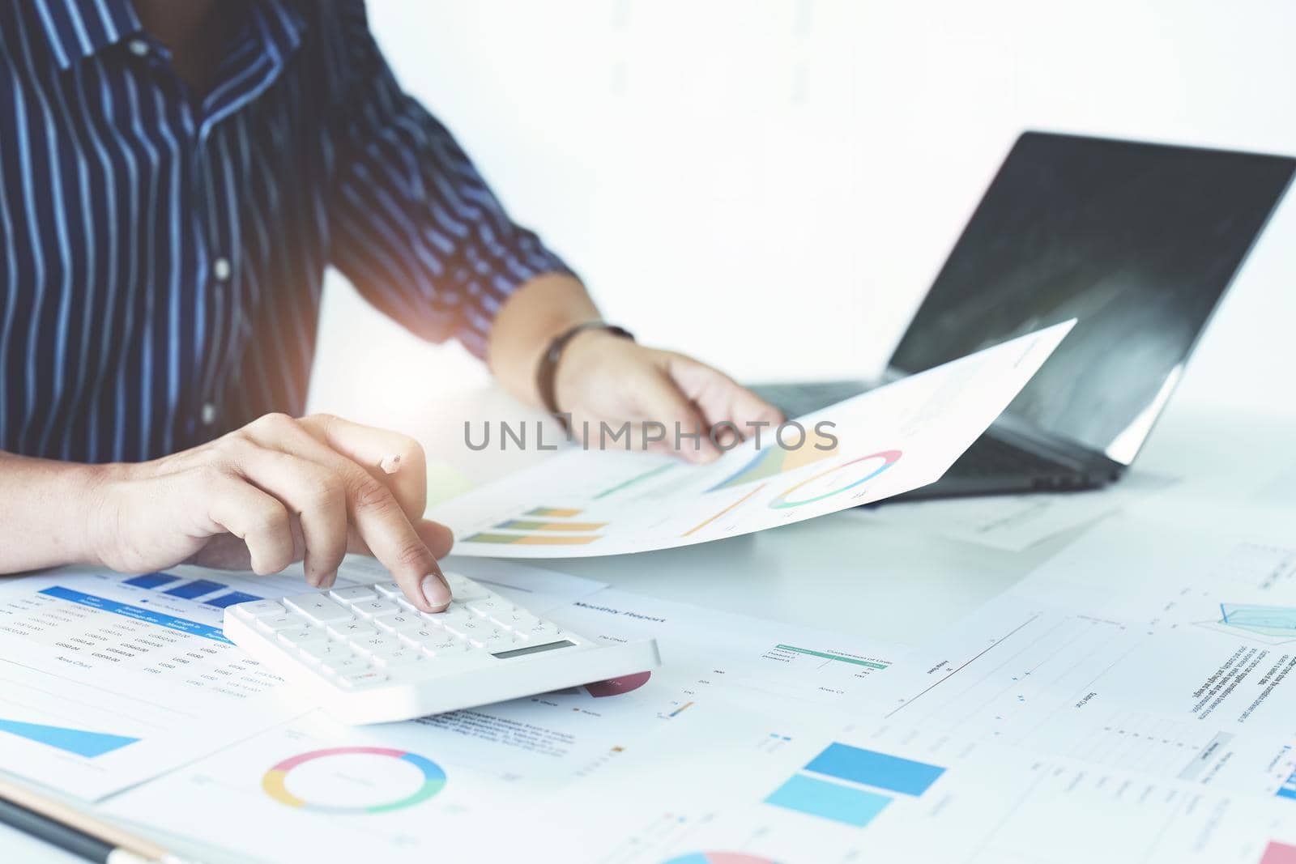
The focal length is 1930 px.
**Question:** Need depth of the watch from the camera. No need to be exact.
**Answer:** 1.19 m

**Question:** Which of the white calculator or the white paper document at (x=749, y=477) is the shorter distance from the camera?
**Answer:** the white calculator

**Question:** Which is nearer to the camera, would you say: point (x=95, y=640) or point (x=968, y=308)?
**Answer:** point (x=95, y=640)

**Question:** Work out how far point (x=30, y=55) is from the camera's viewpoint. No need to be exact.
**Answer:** 1.03 m

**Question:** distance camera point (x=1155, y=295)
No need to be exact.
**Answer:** 1.09 m

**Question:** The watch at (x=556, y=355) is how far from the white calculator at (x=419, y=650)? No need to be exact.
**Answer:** 0.47 m

